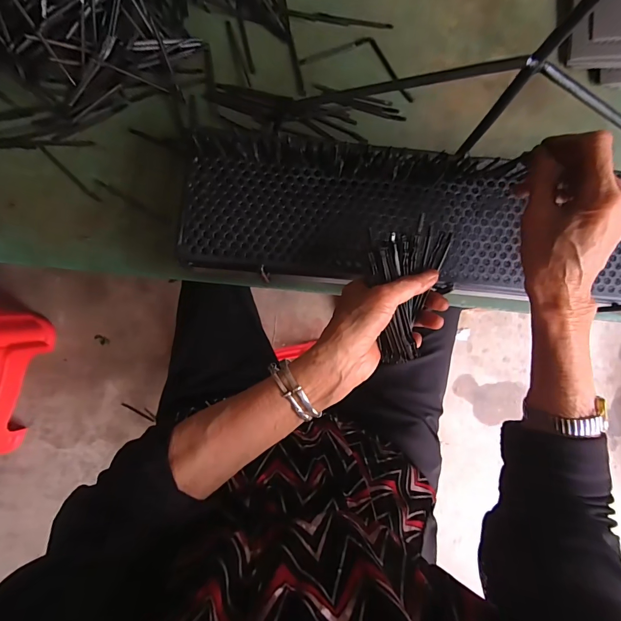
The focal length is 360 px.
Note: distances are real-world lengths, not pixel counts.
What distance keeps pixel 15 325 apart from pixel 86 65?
794mm

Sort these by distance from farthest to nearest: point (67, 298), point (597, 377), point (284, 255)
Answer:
1. point (597, 377)
2. point (67, 298)
3. point (284, 255)

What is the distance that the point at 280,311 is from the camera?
3.596ft

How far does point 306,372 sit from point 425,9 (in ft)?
1.782

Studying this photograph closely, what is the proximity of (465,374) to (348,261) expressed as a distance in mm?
870

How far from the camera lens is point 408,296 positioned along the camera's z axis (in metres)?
0.315

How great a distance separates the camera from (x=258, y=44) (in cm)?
48.5

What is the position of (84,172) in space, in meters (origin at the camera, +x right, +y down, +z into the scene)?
(-0.293, -0.179, 0.464)

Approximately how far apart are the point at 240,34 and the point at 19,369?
0.946 m

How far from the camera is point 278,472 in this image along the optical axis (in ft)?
1.255

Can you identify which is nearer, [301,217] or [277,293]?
[301,217]

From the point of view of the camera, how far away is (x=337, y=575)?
0.244 m

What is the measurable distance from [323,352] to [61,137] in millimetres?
463

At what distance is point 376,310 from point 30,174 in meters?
0.481

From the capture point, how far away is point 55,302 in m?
1.030

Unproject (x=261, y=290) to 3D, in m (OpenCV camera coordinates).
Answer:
(-0.146, -0.059, 1.068)

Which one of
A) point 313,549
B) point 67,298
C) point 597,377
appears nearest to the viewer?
point 313,549

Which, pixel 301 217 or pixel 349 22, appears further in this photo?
pixel 349 22

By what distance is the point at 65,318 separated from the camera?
1.034 meters

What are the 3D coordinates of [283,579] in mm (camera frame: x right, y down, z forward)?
(-17, 173, 229)

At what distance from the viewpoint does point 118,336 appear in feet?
3.411

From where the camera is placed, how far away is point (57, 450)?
1021 millimetres

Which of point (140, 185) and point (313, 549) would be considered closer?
point (313, 549)
